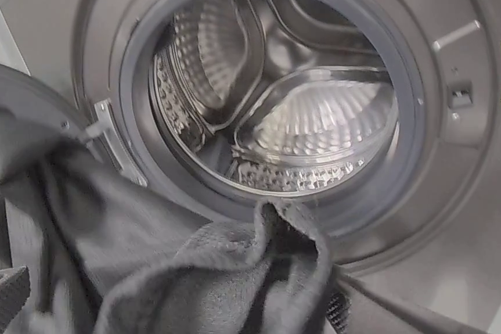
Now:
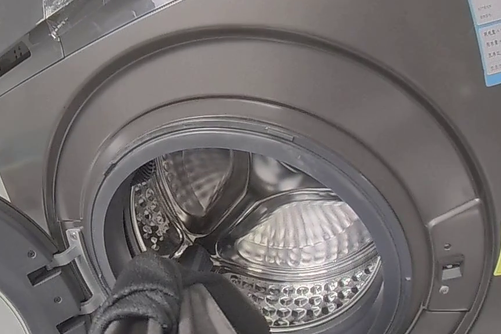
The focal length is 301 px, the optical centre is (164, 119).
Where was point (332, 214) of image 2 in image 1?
[344, 100]
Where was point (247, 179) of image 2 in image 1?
[261, 65]
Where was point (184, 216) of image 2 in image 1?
[202, 109]
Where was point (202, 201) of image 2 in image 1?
[220, 93]
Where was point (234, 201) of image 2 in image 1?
[250, 87]
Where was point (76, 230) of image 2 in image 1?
[104, 103]
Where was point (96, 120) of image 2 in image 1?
out of view
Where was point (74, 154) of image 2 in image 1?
[99, 24]
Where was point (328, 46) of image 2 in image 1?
out of view
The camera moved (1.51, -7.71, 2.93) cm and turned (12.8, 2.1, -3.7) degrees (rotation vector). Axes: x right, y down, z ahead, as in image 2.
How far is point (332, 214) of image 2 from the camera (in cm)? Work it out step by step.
Same point in image 1: (344, 100)
Lens distortion: too large to triangulate
Depth by eye ≈ 48.4 cm
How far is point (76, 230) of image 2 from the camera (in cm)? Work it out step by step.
Same point in image 1: (104, 103)
Lens distortion: too large to triangulate
Depth by eye ≈ 35.3 cm
